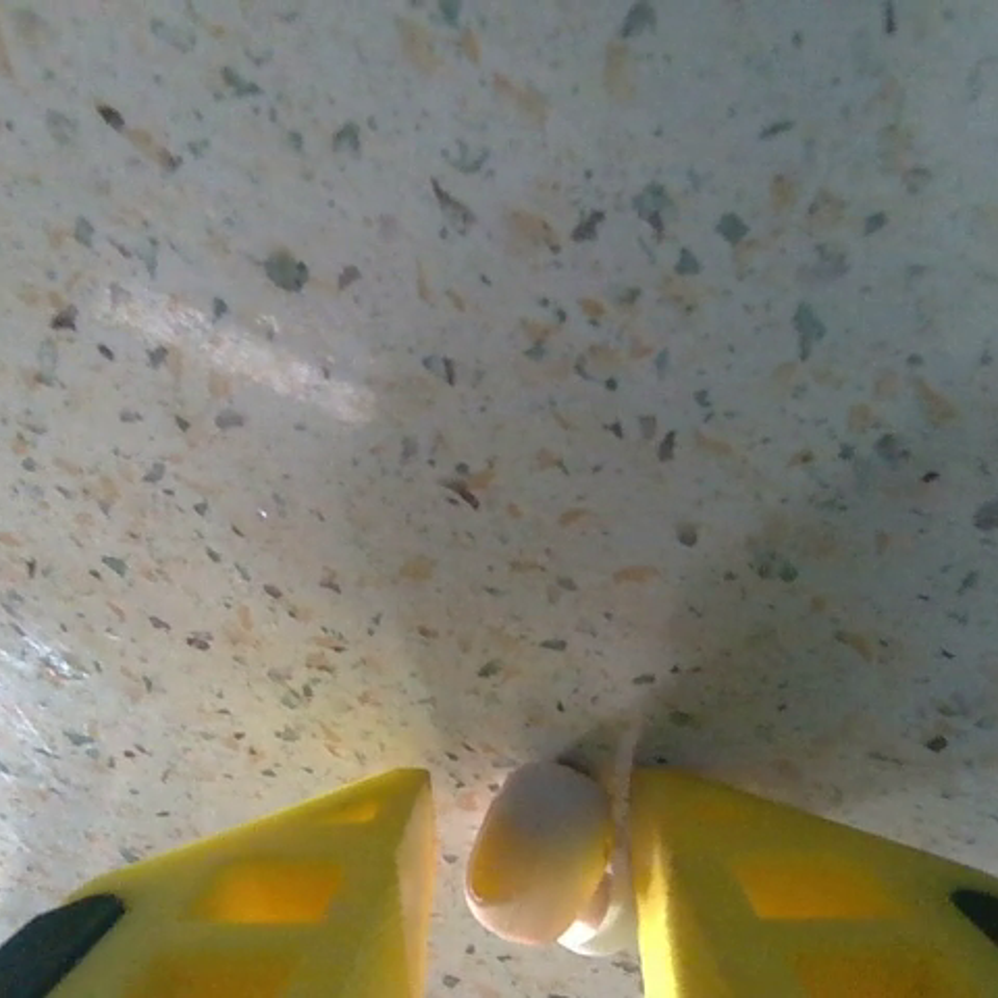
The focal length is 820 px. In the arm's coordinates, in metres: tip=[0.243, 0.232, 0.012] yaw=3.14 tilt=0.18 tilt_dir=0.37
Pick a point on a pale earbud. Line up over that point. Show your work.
Pale earbud: pixel (537, 853)
Spot straight below the gripper: (530, 809)
Gap right in the image ≈ 0.001 m
Gap up in the image ≈ 0.001 m
Image right, in the arm's axes = (cos(yaw), sin(yaw)) = (cos(3.14), sin(3.14)) = (-1.000, 0.002)
Image up, in the arm's axes = (-sin(yaw), cos(yaw)) = (-0.002, -1.000)
Move = gap right × image right + gap up × image up = 0.001 × (-1.000, 0.002) + 0.001 × (-0.002, -1.000) = (-0.001, -0.001) m
New position = tip + move = (0.243, 0.232) + (-0.001, -0.001) = (0.242, 0.231) m
Length of the move = √((-0.001)² + (-0.001)²) = 0.001 m
Lined up to begin with (within 0.02 m)? 0.001 < 0.02, so yes
